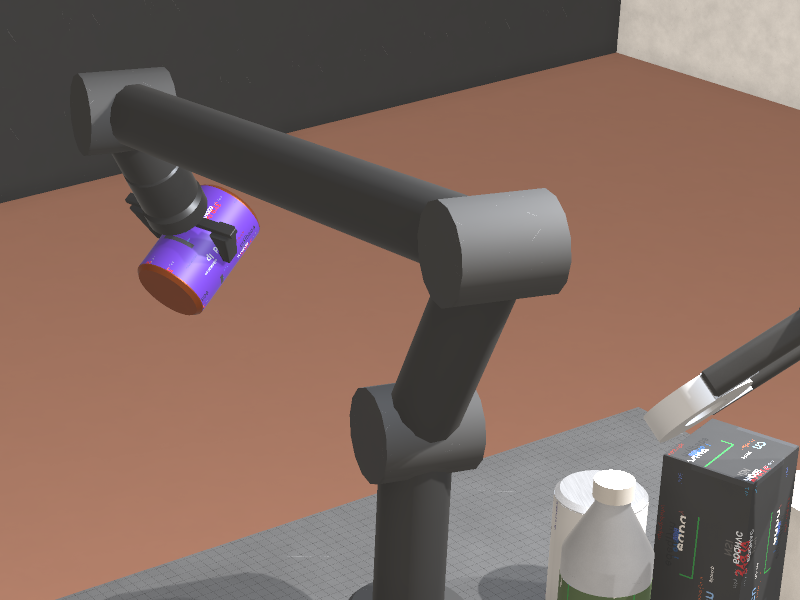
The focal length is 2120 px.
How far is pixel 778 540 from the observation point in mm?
1559

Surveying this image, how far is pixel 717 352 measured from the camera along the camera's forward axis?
4309mm

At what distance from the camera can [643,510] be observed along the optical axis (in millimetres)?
1644

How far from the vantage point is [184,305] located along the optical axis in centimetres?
202.3

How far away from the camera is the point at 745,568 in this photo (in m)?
1.517

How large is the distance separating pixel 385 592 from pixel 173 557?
6.232ft

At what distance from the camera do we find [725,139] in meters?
5.581

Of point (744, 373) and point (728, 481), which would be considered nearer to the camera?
point (744, 373)

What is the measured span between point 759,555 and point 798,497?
18.5 cm

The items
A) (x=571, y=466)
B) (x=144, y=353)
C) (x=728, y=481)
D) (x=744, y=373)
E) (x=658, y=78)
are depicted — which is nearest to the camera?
(x=744, y=373)

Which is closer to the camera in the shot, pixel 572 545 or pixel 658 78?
pixel 572 545

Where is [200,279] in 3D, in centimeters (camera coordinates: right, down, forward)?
(-18.8, -1.9, 199.9)

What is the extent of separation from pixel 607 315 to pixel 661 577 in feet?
9.578

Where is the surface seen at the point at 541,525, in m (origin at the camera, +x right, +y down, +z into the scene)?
(0.122, 0.195, 1.829)

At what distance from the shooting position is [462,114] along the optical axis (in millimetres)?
5680

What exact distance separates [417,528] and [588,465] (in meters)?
0.398

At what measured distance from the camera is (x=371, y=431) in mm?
1548
